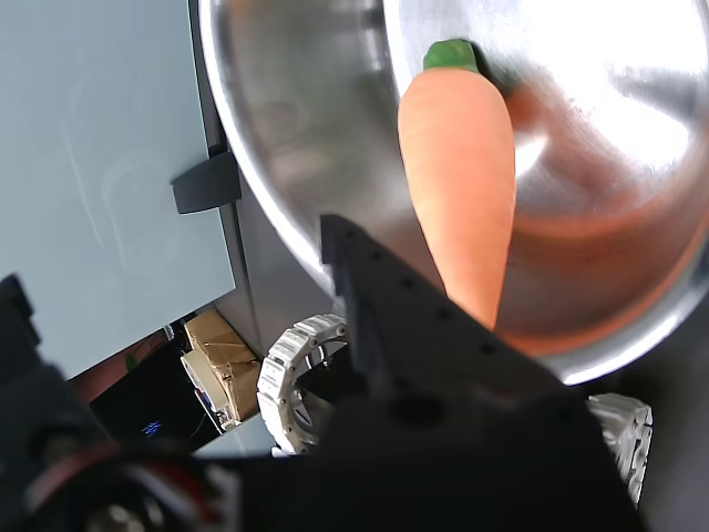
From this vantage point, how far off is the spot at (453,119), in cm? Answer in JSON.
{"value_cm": 17.4}
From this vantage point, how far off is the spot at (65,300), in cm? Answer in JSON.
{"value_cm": 42.5}
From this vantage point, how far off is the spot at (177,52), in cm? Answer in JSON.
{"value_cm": 37.1}
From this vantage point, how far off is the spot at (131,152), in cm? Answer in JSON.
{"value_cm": 39.7}
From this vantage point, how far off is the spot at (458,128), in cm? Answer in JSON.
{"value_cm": 17.3}
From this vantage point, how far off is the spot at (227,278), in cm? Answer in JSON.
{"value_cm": 55.3}
